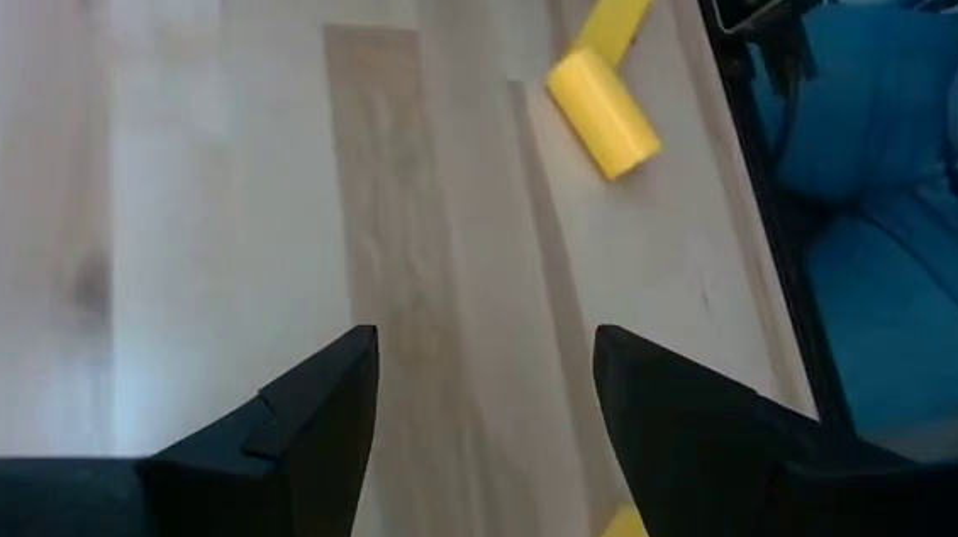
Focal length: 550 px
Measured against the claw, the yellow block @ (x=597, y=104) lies right.
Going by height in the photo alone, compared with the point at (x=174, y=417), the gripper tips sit higher.
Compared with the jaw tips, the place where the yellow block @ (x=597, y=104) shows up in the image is higher.
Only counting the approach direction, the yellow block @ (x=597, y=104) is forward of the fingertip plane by 0.169 m.
